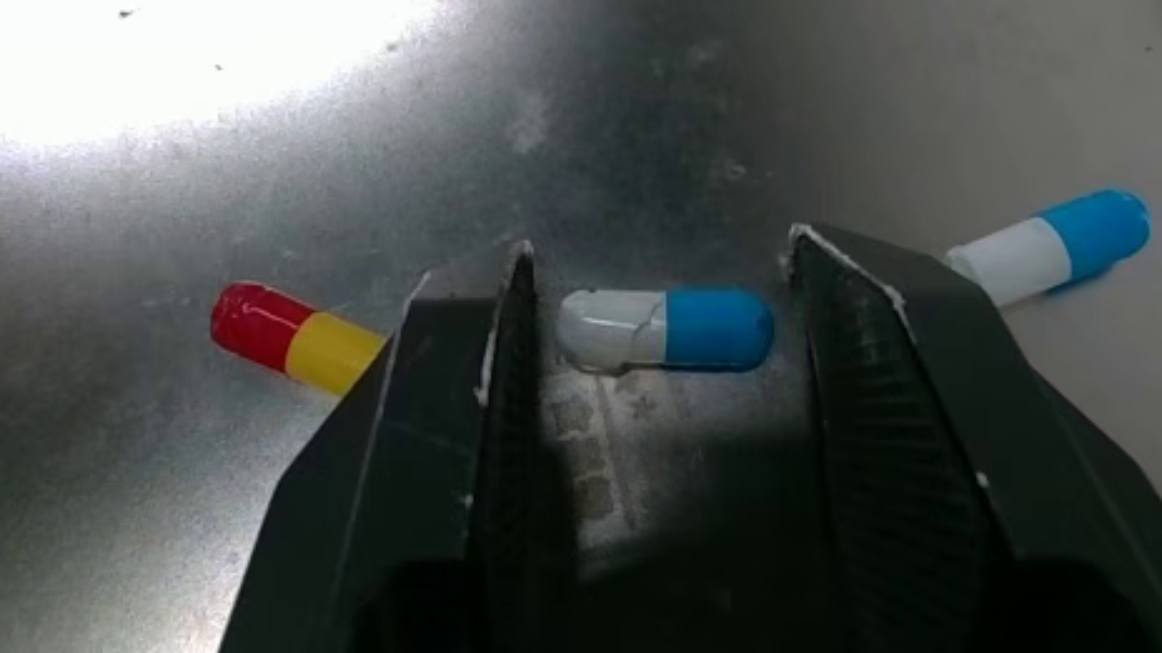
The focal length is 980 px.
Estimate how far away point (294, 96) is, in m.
0.112
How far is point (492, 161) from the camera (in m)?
0.108
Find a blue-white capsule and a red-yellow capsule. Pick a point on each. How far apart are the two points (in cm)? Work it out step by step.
Blue-white capsule: pixel (684, 326), depth ≈ 9.8 cm
Red-yellow capsule: pixel (266, 326), depth ≈ 9.7 cm
Difference across the image ≈ 4.2 cm
Depth difference = 9.8 − 9.7 = 0.1 cm
Distance = √(difference across the image² + depth difference²) = √(4.2² + 0.1²) = 4.2 cm
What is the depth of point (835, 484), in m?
0.089
